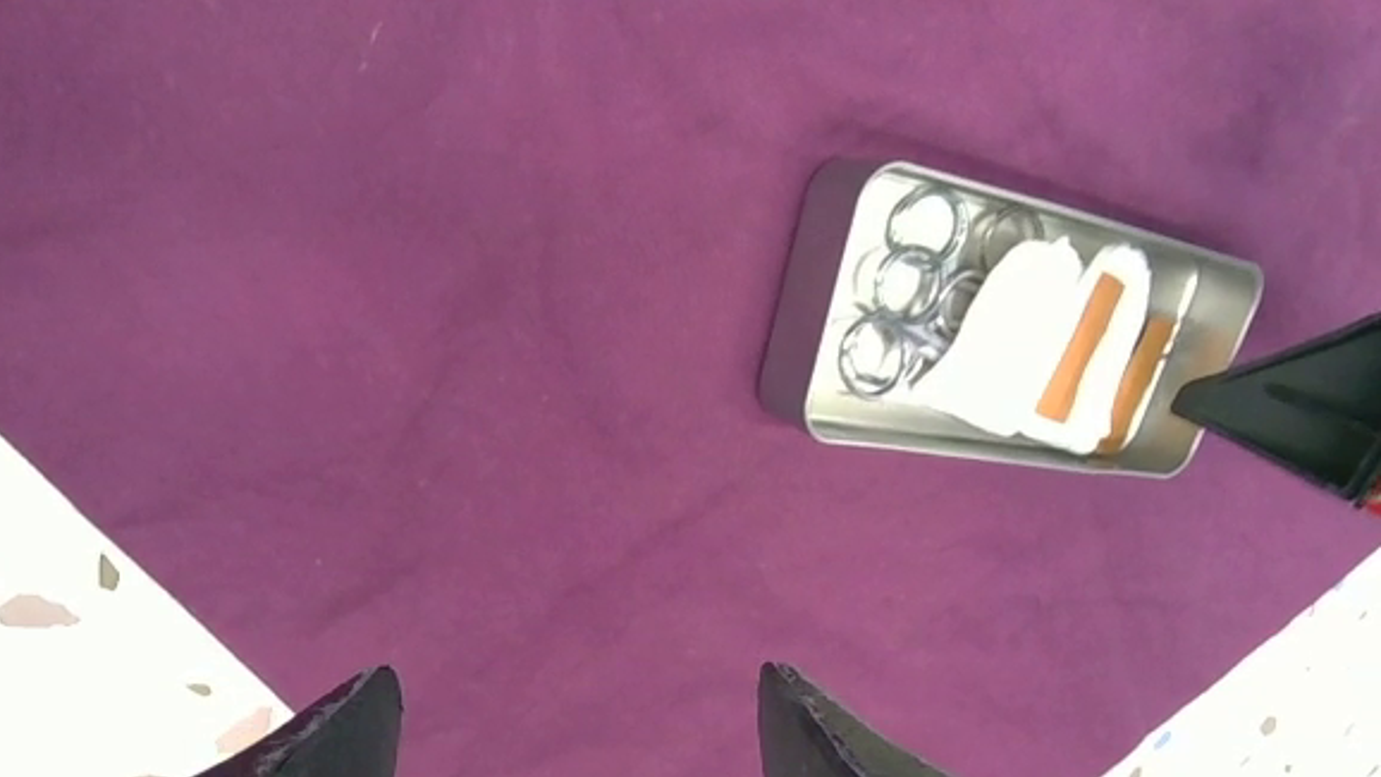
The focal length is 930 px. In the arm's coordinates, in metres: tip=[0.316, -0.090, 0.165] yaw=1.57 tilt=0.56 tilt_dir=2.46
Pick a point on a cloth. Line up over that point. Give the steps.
Cloth: pixel (354, 261)
Where the gripper would land: (412, 411)
Gap right in the image ≈ -0.012 m
Gap up in the image ≈ 0.044 m
Image right, in the arm's axes = (cos(yaw), sin(yaw)) = (cos(1.57), sin(1.57)) = (0.001, 1.000)
Image up, in the arm's axes = (-sin(yaw), cos(yaw)) = (-1.000, 0.001)
Move = gap right × image right + gap up × image up = -0.012 × (0.001, 1.000) + 0.044 × (-1.000, 0.001) = (-0.044, -0.012) m
New position = tip + move = (0.316, -0.090) + (-0.044, -0.012) = (0.272, -0.102) m
Distance to move = √((-0.044)² + (-0.012)²) = 0.046 m
Lined up to begin with (within 0.02 m)? 0.046 ≥ 0.02, so no
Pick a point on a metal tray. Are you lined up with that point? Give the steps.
Metal tray: pixel (1202, 288)
Where the gripper would land: (412, 411)
Gap right in the image ≈ 0.320 m
Gap up in the image ≈ 0.020 m
Image right, in the arm's axes = (cos(yaw), sin(yaw)) = (cos(1.57), sin(1.57)) = (0.001, 1.000)
Image up, in the arm's axes = (-sin(yaw), cos(yaw)) = (-1.000, 0.001)
Move = gap right × image right + gap up × image up = 0.320 × (0.001, 1.000) + 0.020 × (-1.000, 0.001) = (-0.020, 0.320) m
New position = tip + move = (0.316, -0.090) + (-0.020, 0.320) = (0.296, 0.230) m
Distance to move = √((-0.020)² + 0.320²) = 0.321 m
Lined up (within 0.02 m)? 0.321 ≥ 0.02, so no
